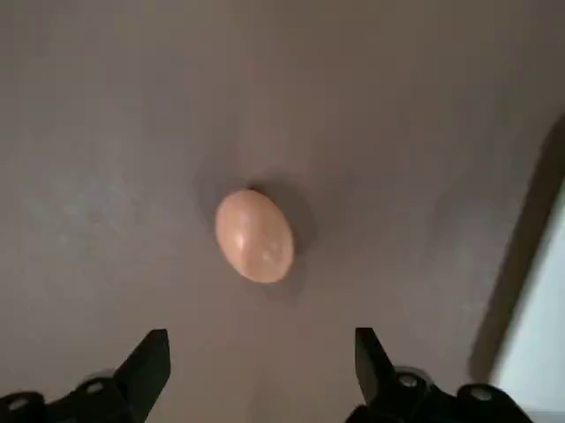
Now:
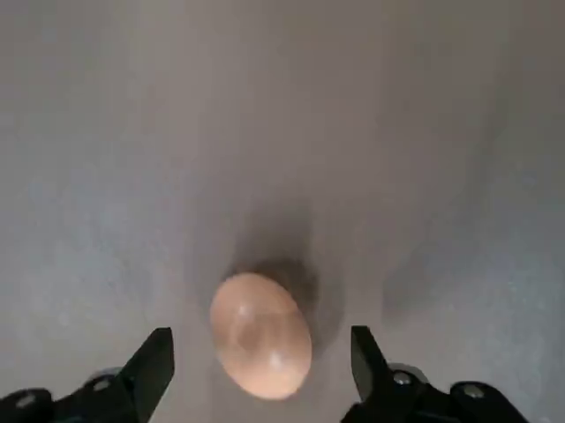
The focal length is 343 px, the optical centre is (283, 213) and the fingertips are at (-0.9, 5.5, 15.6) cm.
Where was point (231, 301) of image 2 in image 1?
[233, 215]
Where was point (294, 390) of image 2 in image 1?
[281, 277]
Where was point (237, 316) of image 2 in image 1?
[238, 227]
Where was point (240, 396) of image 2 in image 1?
[238, 282]
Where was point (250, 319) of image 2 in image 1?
[247, 228]
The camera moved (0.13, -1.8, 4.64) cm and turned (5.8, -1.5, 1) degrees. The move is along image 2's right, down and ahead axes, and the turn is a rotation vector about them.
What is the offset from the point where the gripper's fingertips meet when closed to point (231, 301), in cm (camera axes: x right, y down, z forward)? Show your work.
Match in image 1: (233, 215)
Lens distortion: small
With the camera's turn undone = (233, 215) rotated by (-5.8, 1.5, -1) degrees = (242, 251)
Parallax in y = 251 − 301 = -50 px
Pixels from centre = 251 − 213 = 38 px
Depth = (focal length × move down − pixels from centre × move ahead) ÷ parallax = (343 × (-1.8) − 38 × 4.64) ÷ (-50) = (-617.4 − 176.32) ÷ (-50) = -793.72 ÷ (-50) = 15.9 cm
Right of the camera = (x − centre x) × depth ÷ focal length = (231 − 283) × 15.9 ÷ 343 = -2.4 cm
Down from the camera = (y − centre y) × depth ÷ focal length = (301 − 213) × 15.9 ÷ 343 = 4.1 cm
Offset = (right, down, depth) − fingertips = (-2.4, 4.1, 15.9) − (-0.9, 5.5, 15.6) = (-1.5, -1.4, 0.3) cm
Between the fingers? maybe
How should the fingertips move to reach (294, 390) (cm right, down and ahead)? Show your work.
Match in image 1: (281, 277)
Lens distortion: small
With the camera's turn undone = (281, 277) rotated by (-5.8, 1.5, -1) degrees = (292, 314)
Parallax in y = 314 − 390 = -76 px
Pixels from centre = 314 − 213 = 101 px
Depth = (focal length × move down − pixels from centre × move ahead) ÷ parallax = (343 × (-1.8) − 101 × 4.64) ÷ (-76) = (-617.4 − 468.64) ÷ (-76) = -1086.04 ÷ (-76) = 14.3 cm
Right of the camera = (x − centre x) × depth ÷ focal length = (294 − 283) × 14.3 ÷ 343 = 0.5 cm
Down from the camera = (y − centre y) × depth ÷ focal length = (390 − 213) × 14.3 ÷ 343 = 7.4 cm
Offset = (right, down, depth) − fingertips = (0.5, 7.4, 14.3) − (-0.9, 5.5, 15.6) = (1.4, 1.9, -1.3) cm
Between the fingers? no
